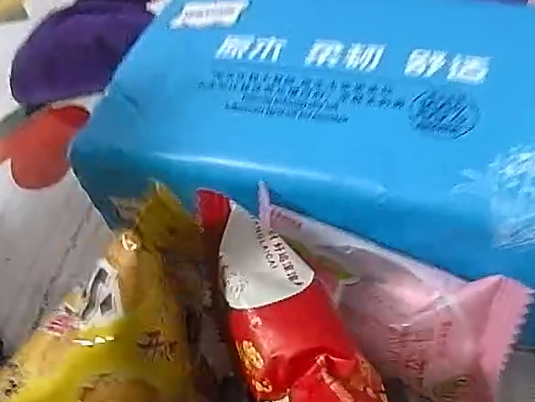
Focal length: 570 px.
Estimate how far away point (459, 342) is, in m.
0.13
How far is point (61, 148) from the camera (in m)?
0.24
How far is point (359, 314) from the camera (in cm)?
13.2
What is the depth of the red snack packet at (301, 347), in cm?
10.9
